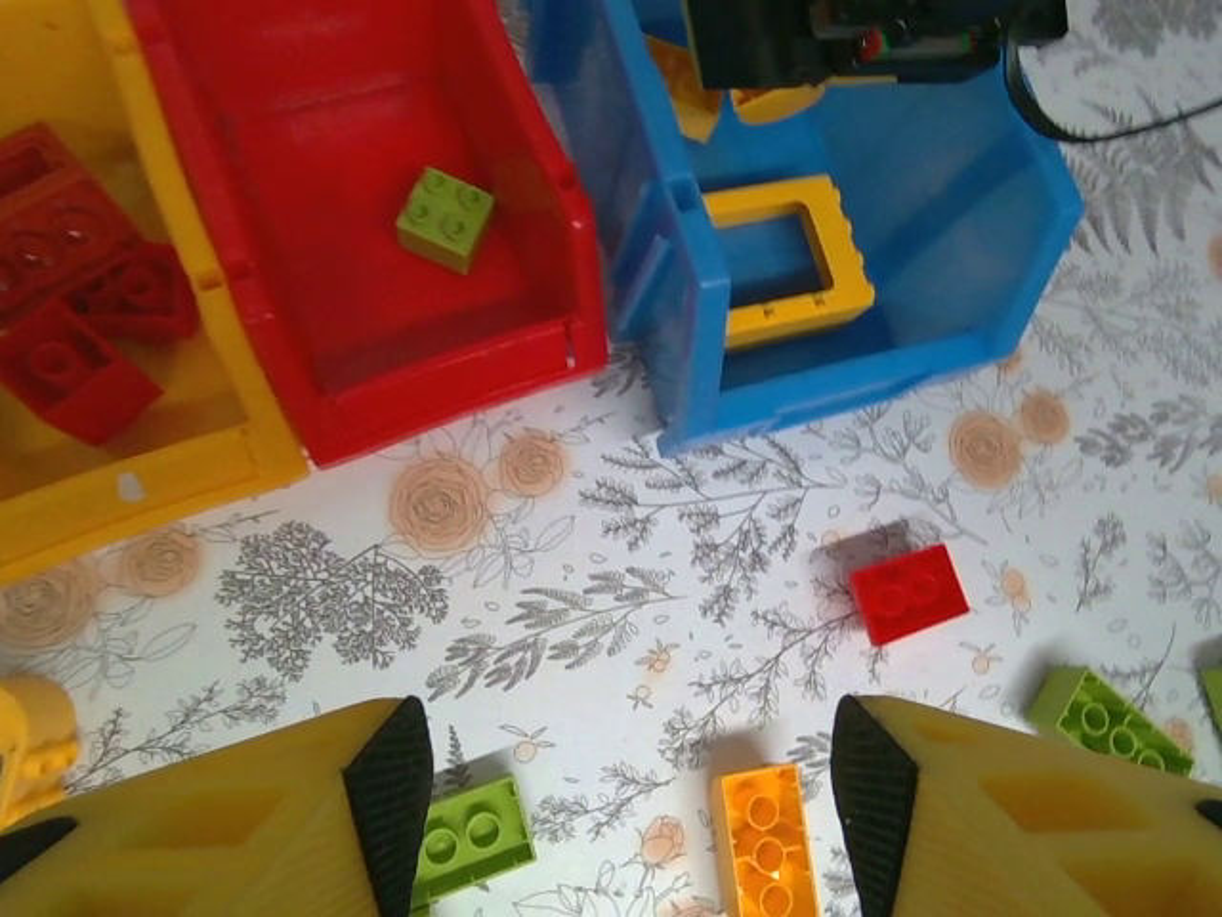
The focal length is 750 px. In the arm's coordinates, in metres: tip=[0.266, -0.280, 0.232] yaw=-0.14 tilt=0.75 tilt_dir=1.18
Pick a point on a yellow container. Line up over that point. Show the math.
Yellow container: at (153, 478)
Spot straight below the gripper: (509, 685)
Offset right in the image ≈ -0.125 m
Offset up in the image ≈ 0.069 m
Image right, in the arm's axes = (cos(yaw), sin(yaw)) = (cos(-0.14), sin(-0.14)) = (0.990, -0.140)
Image up, in the arm's axes = (-sin(yaw), cos(yaw)) = (0.140, 0.990)
Move = offset right × image right + offset up × image up = -0.125 × (0.990, -0.140) + 0.069 × (0.140, 0.990) = (-0.114, 0.086) m
Target = tip + move = (0.266, -0.280) + (-0.114, 0.086) = (0.152, -0.194) m
Distance to move = √((-0.114)² + 0.086²) = 0.143 m
Lined up to begin with (within 0.02 m)? 0.143 ≥ 0.02, so no
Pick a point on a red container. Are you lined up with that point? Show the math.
Red container: at (440, 392)
Spot straight below the gripper: (509, 685)
Offset right in the image ≈ -0.031 m
Offset up in the image ≈ 0.107 m
Image right, in the arm's axes = (cos(yaw), sin(yaw)) = (cos(-0.14), sin(-0.14)) = (0.990, -0.140)
Image up, in the arm's axes = (-sin(yaw), cos(yaw)) = (0.140, 0.990)
Move = offset right × image right + offset up × image up = -0.031 × (0.990, -0.140) + 0.107 × (0.140, 0.990) = (-0.016, 0.110) m
Target = tip + move = (0.266, -0.280) + (-0.016, 0.110) = (0.250, -0.170) m
Distance to move = √((-0.016)² + 0.110²) = 0.111 m
Lined up (within 0.02 m)? 0.111 ≥ 0.02, so no
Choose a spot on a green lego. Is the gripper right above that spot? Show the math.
Green lego: at (468, 835)
Spot straight below the gripper: (509, 685)
Offset right in the image ≈ -0.015 m
Offset up in the image ≈ -0.053 m
Image right, in the arm's axes = (cos(yaw), sin(yaw)) = (cos(-0.14), sin(-0.14)) = (0.990, -0.140)
Image up, in the arm's axes = (-sin(yaw), cos(yaw)) = (0.140, 0.990)
Move = offset right × image right + offset up × image up = -0.015 × (0.990, -0.140) + (-0.053) × (0.140, 0.990) = (-0.022, -0.050) m
Target = tip + move = (0.266, -0.280) + (-0.022, -0.050) = (0.244, -0.330) m
Distance to move = √((-0.022)² + (-0.050)²) = 0.055 m
Lined up (within 0.02 m)? 0.055 ≥ 0.02, so no
